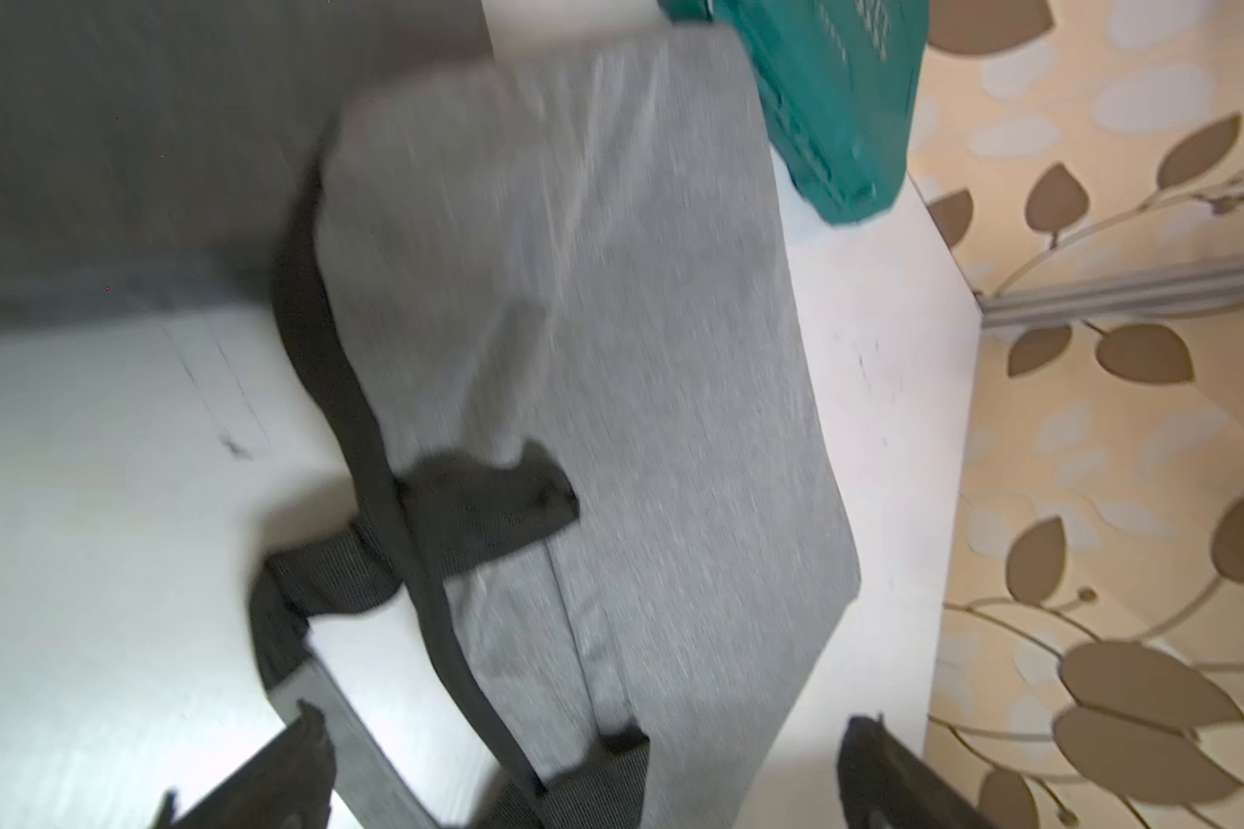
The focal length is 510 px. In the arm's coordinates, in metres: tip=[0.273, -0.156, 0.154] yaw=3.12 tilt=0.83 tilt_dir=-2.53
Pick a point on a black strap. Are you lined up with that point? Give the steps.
Black strap: pixel (408, 518)
Where the gripper would land, going straight down: (356, 590)
Gap right in the picture ≈ 0.011 m
Gap up in the picture ≈ 0.027 m
Picture right, in the arm's axes = (cos(yaw), sin(yaw)) = (cos(3.12), sin(3.12)) = (-1.000, 0.022)
Picture up, in the arm's axes = (-sin(yaw), cos(yaw)) = (-0.022, -1.000)
Move = gap right × picture right + gap up × picture up = 0.011 × (-1.000, 0.022) + 0.027 × (-0.022, -1.000) = (-0.012, -0.027) m
Goal = tip + move = (0.273, -0.156) + (-0.012, -0.027) = (0.261, -0.183) m
Length of the move = √((-0.012)² + (-0.027)²) = 0.030 m
Lined up (within 0.02 m)? 0.030 ≥ 0.02, so no
